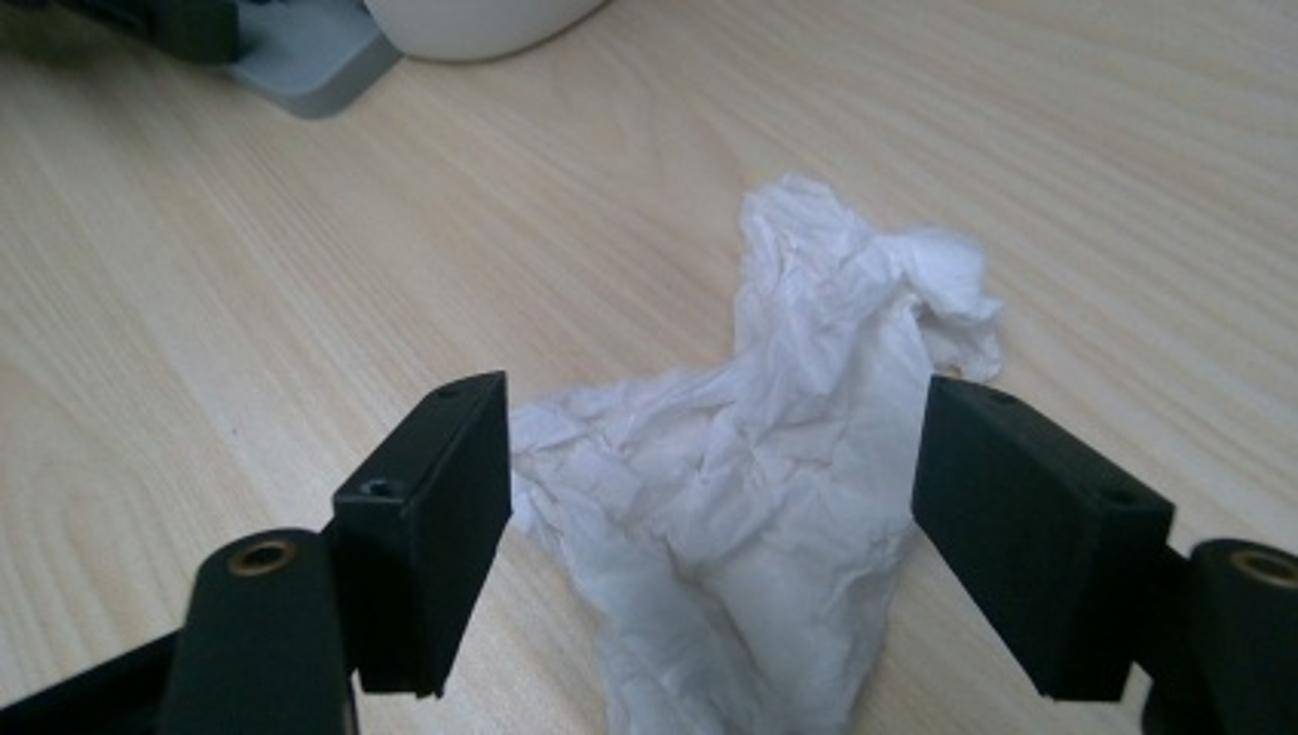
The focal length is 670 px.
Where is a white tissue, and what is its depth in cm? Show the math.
Pixel: (714, 482)
Edges: (568, 392), (907, 534)
Span in pixels = √((907 − 568)² + (534 − 392)²) = 368 px
Actual span ≈ 8.1 cm
Depth = focal length × actual span ÷ span in pixels = 670 × 8.1 ÷ 368 = 14.7 cm
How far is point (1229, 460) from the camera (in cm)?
14.0
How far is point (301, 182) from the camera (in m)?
0.195
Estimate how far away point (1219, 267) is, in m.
0.158
